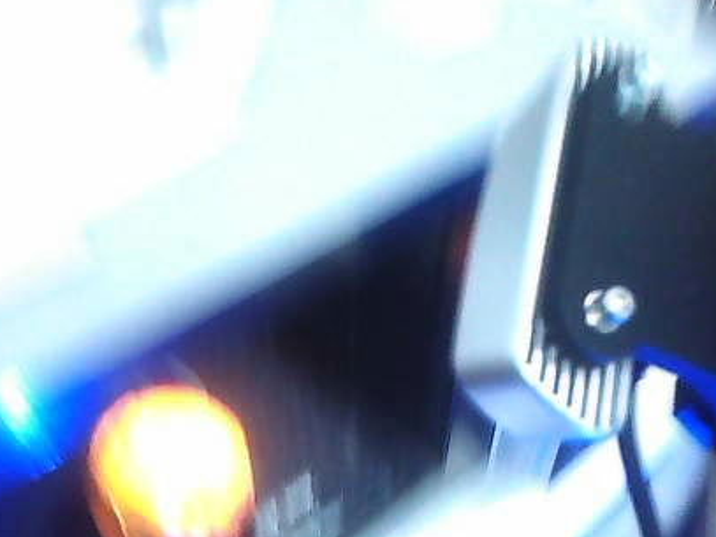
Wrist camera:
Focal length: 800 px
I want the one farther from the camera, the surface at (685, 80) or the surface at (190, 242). The surface at (685, 80).
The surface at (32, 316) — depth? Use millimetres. 215 mm.
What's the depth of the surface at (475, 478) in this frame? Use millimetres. 473 mm.
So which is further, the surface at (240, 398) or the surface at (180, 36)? The surface at (240, 398).
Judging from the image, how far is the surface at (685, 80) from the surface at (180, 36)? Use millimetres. 205 mm.
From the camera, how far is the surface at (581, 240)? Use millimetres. 128 mm.
